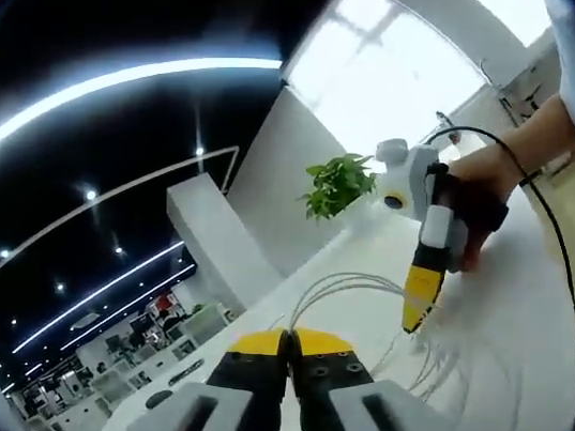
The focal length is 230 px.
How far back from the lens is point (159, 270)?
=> 4.97 metres
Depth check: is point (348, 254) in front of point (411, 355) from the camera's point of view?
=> No
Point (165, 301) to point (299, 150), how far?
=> 5.05 metres
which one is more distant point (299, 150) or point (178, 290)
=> Point (178, 290)
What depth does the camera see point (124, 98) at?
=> 1.58 metres
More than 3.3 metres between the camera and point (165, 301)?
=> Yes
